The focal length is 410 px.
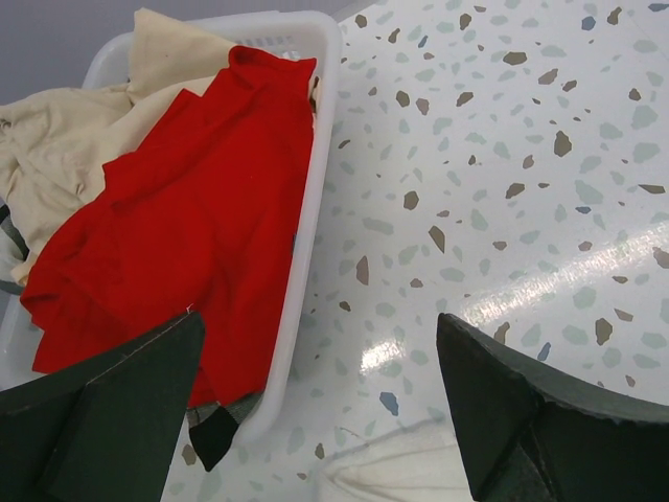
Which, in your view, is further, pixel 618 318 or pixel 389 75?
pixel 389 75

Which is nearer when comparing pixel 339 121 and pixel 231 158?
pixel 231 158

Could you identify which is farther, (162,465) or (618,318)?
(618,318)

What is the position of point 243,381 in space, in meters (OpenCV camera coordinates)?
(-0.061, 0.079, 0.253)

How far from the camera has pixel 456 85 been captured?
40.3cm

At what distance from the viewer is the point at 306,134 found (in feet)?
1.007

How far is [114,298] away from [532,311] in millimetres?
309

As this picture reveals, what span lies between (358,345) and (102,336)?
199 millimetres

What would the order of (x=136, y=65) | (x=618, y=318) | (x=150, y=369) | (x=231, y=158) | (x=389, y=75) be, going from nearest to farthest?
(x=150, y=369)
(x=231, y=158)
(x=618, y=318)
(x=136, y=65)
(x=389, y=75)

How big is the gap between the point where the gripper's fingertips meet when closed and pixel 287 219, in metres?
0.146

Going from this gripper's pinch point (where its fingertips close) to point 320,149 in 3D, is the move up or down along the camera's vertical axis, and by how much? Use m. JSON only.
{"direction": "up", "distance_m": 0.103}

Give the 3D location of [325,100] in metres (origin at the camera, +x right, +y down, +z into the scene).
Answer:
(-0.012, -0.118, 0.313)

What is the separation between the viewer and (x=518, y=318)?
0.331 m

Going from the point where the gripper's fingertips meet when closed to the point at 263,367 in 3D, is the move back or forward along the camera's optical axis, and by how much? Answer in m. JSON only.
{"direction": "forward", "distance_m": 0.115}

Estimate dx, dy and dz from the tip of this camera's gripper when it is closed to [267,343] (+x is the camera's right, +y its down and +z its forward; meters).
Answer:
(-0.040, 0.034, 0.118)

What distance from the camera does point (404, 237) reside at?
377 millimetres

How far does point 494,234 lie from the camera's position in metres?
0.354

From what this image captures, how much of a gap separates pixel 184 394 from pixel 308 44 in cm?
31.7

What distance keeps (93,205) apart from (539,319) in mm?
350

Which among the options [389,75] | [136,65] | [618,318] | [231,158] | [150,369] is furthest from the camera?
[389,75]

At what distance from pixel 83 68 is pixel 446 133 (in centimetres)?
39.2

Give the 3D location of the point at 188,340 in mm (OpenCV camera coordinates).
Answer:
(-49, 28, 132)

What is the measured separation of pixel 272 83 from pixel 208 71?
106mm

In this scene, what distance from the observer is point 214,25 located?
14.41 inches

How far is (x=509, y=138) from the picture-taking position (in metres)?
0.373

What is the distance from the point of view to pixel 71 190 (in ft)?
1.023

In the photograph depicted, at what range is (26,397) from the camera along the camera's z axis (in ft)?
0.239
